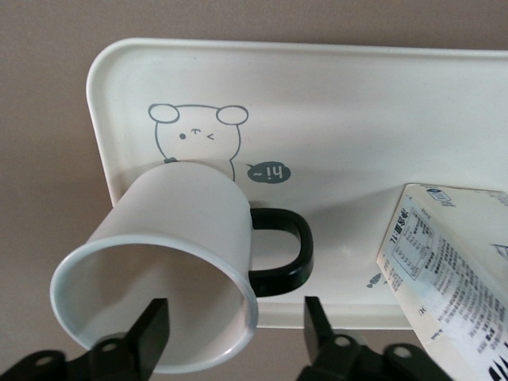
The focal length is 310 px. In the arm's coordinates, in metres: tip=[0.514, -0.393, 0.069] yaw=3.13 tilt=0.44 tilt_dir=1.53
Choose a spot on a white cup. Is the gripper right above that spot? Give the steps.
White cup: pixel (182, 238)
Spot straight below the gripper: (237, 310)
Offset right in the picture ≈ -0.019 m
Offset up in the picture ≈ 0.056 m
Picture right, in the arm's axes = (cos(yaw), sin(yaw)) = (cos(3.13), sin(3.13)) = (-1.000, 0.012)
Picture up, in the arm's axes = (-sin(yaw), cos(yaw)) = (-0.012, -1.000)
Move = offset right · picture right + offset up · picture up = -0.019 · (-1.000, 0.012) + 0.056 · (-0.012, -1.000) = (0.018, -0.056) m
Goal = tip + move = (0.514, -0.393) + (0.018, -0.056) = (0.532, -0.449) m
Length of the move = √(0.018² + (-0.056)²) = 0.059 m
Lined up (within 0.02 m)? 0.059 ≥ 0.02, so no
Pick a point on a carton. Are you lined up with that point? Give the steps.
Carton: pixel (452, 262)
Spot straight below the gripper: (237, 310)
Offset right in the picture ≈ 0.117 m
Offset up in the picture ≈ 0.018 m
Picture right, in the arm's axes = (cos(yaw), sin(yaw)) = (cos(3.13), sin(3.13)) = (-1.000, 0.012)
Picture up, in the arm's axes = (-sin(yaw), cos(yaw)) = (-0.012, -1.000)
Move = offset right · picture right + offset up · picture up = 0.117 · (-1.000, 0.012) + 0.018 · (-0.012, -1.000) = (-0.117, -0.017) m
Goal = tip + move = (0.514, -0.393) + (-0.117, -0.017) = (0.397, -0.410) m
Length of the move = √((-0.117)² + (-0.017)²) = 0.118 m
Lined up (within 0.02 m)? 0.118 ≥ 0.02, so no
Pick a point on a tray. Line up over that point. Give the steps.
Tray: pixel (357, 95)
Spot straight below the gripper: (237, 310)
Offset right in the picture ≈ 0.071 m
Offset up in the picture ≈ 0.094 m
Picture right, in the arm's axes = (cos(yaw), sin(yaw)) = (cos(3.13), sin(3.13)) = (-1.000, 0.012)
Picture up, in the arm's axes = (-sin(yaw), cos(yaw)) = (-0.012, -1.000)
Move = offset right · picture right + offset up · picture up = 0.071 · (-1.000, 0.012) + 0.094 · (-0.012, -1.000) = (-0.072, -0.093) m
Goal = tip + move = (0.514, -0.393) + (-0.072, -0.093) = (0.442, -0.486) m
Length of the move = √((-0.072)² + (-0.093)²) = 0.118 m
Lined up before the move (within 0.02 m)? 0.118 ≥ 0.02, so no
